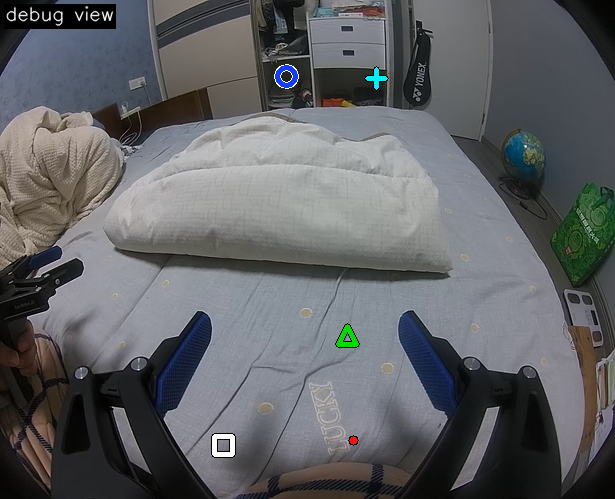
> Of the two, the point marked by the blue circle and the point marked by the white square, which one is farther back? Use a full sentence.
Of the point marked by the blue circle and the point marked by the white square, the one with the larger depth is the point marked by the blue circle.
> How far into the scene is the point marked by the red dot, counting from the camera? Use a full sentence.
The picture puts the point marked by the red dot at a depth of 14.8 cm.
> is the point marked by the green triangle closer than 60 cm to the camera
Yes
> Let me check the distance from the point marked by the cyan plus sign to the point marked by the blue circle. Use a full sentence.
Measured point to point, the point marked by the cyan plus sign and the point marked by the blue circle are 75.9 cm apart.
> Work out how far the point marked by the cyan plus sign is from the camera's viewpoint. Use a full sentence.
The camera depth at the point marked by the cyan plus sign is 155.0 cm.
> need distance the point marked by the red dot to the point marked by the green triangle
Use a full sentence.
As the crow flies, the point marked by the red dot to the point marked by the green triangle is 10.8 cm.
